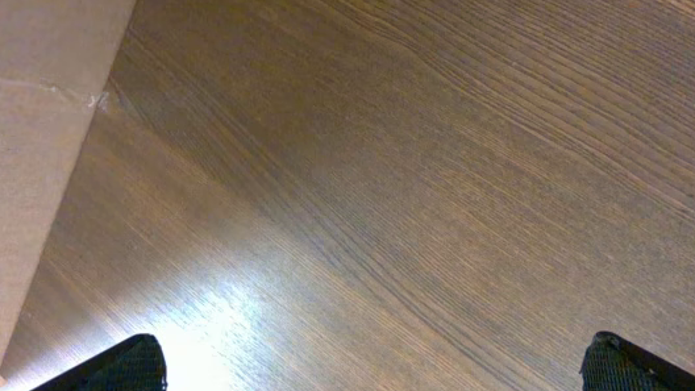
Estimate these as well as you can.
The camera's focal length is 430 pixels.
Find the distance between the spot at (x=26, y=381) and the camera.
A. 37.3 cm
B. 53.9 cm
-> B
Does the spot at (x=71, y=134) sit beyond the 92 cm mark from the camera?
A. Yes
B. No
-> B
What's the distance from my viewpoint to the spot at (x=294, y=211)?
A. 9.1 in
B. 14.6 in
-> B
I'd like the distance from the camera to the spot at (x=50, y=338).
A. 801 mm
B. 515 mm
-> B
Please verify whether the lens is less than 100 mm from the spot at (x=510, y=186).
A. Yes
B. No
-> B
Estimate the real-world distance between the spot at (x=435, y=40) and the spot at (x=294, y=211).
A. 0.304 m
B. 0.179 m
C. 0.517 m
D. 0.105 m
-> B
